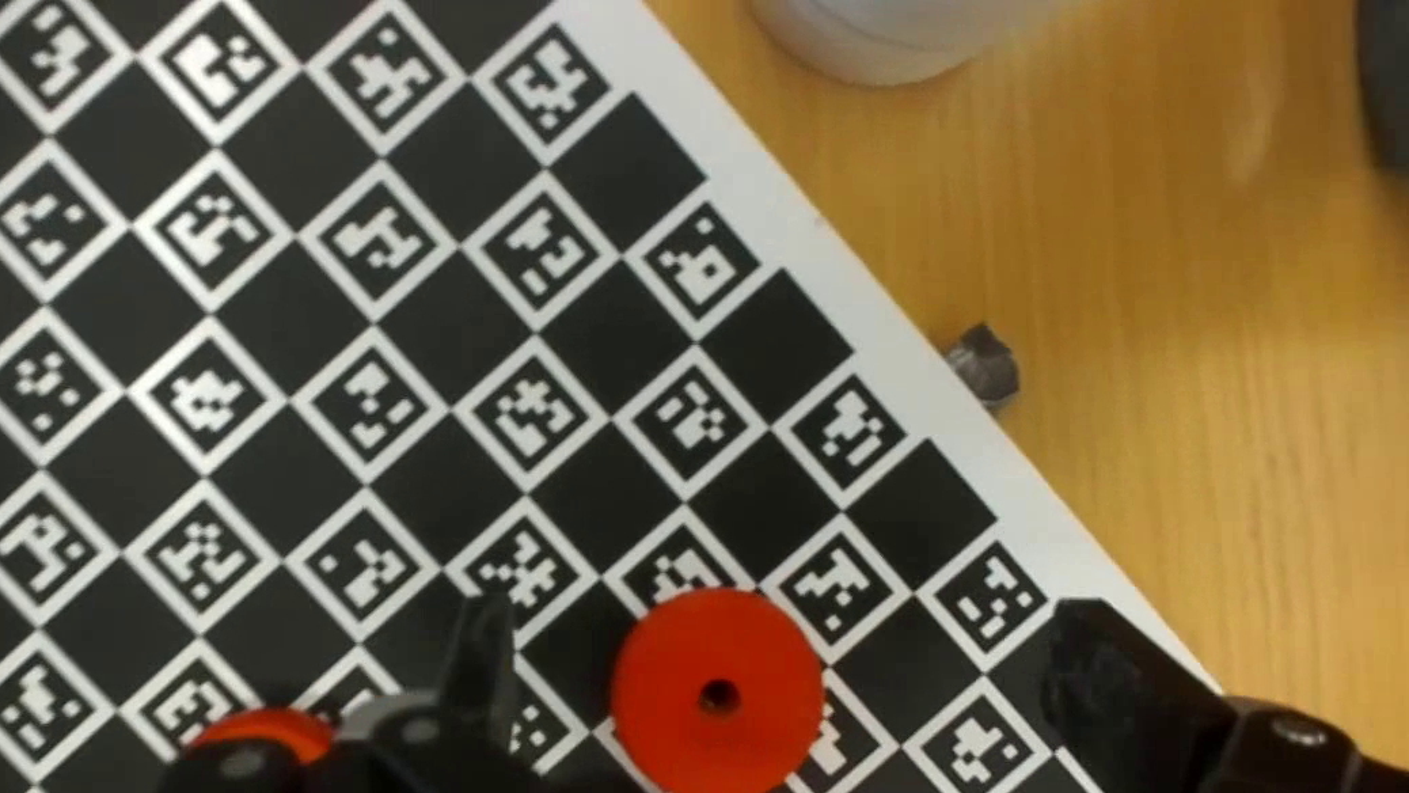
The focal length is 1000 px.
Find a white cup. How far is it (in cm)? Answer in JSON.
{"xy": [884, 42], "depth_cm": 16.9}
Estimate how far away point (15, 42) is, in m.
0.168
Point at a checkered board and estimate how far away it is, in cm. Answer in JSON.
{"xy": [287, 317], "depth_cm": 17.2}
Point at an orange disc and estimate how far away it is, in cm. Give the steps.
Pixel: (716, 687)
Edges: (611, 696), (821, 696)
Size in pixels = 821 - 611 = 210 px
Real size ≈ 3.6 cm
Distance = focal length * real size / size in pixels = 1000 * 3.6 / 210 = 17.1 cm
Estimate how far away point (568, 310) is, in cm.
17.3
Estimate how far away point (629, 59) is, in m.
0.170
